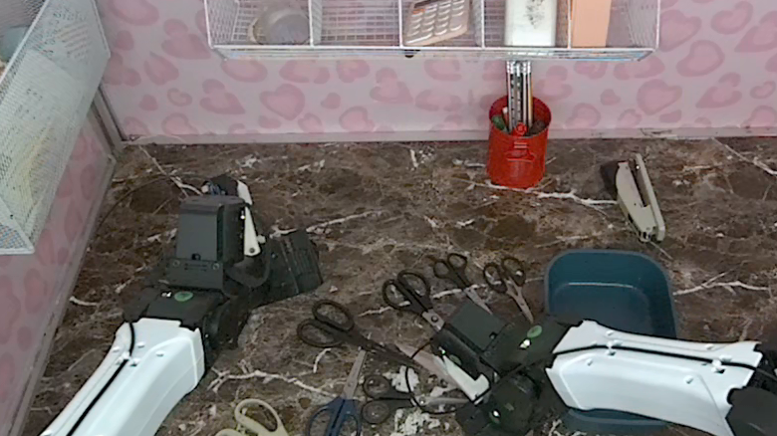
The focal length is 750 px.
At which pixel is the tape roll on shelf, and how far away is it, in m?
(280, 24), 0.944 m
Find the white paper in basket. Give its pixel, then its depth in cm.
(16, 158), 84.0 cm
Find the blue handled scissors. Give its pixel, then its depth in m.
(336, 427), 0.911 m
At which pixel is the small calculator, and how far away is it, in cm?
(445, 17), 95.2 cm
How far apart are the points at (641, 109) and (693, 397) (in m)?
0.78
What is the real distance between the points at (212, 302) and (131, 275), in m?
0.50
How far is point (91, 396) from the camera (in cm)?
51.7
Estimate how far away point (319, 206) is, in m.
1.15
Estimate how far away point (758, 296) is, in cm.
103.8
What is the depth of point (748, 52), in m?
1.15
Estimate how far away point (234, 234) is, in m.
0.70
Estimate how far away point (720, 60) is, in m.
1.16
